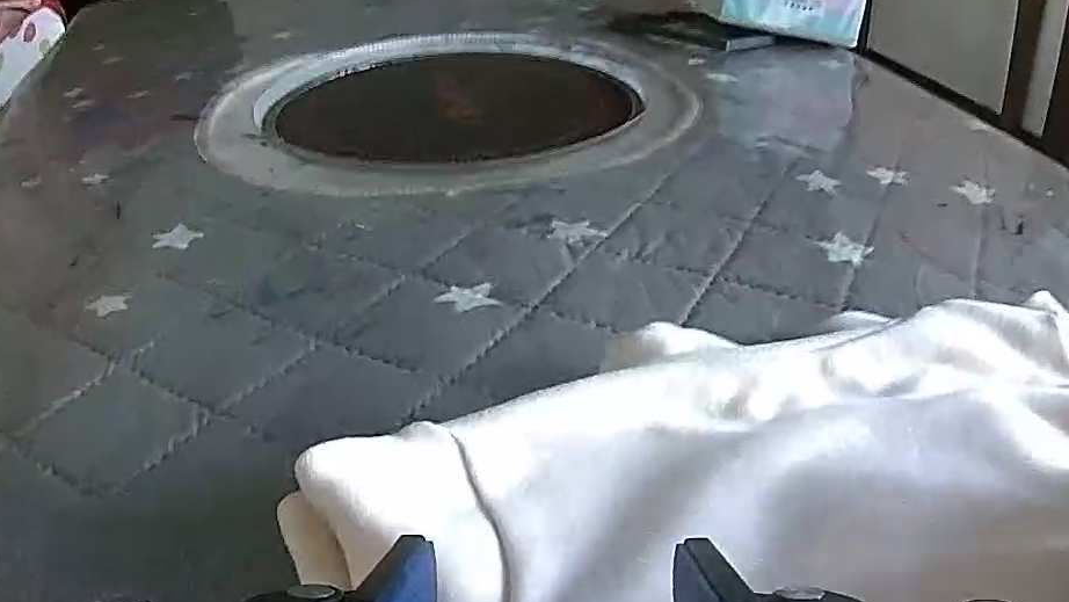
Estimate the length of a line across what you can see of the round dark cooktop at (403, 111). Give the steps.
Real span ≈ 23.4 cm
Endpoints: (268, 120), (638, 97)
Span in the image = √((638 − 268)² + (120 − 97)²) = 371 px
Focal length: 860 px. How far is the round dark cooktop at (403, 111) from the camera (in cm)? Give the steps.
Distance from the camera = focal length × real span / span in the image = 860 × 23.4 / 371 = 54.2 cm
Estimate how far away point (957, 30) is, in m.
2.235
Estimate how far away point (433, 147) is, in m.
0.456
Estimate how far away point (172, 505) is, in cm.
22.9
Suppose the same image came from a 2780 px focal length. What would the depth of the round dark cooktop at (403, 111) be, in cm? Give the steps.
Distance from the camera = focal length × real span / span in the image = 2780 × 23.4 / 371 = 175.3 cm
